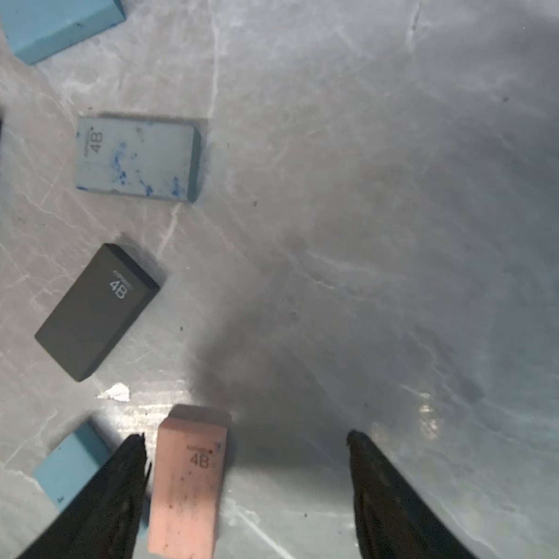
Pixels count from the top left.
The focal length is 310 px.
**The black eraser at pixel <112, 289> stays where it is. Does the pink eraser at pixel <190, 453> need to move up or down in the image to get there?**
Up

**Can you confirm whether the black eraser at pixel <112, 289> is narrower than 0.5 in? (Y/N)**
N

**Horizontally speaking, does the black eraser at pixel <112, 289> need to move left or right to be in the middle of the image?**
Right

